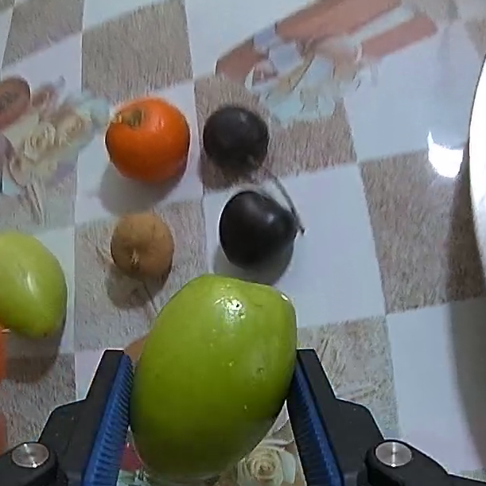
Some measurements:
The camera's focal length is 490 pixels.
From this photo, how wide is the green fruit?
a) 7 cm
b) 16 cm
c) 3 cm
c
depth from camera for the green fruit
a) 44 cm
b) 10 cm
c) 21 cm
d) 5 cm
b
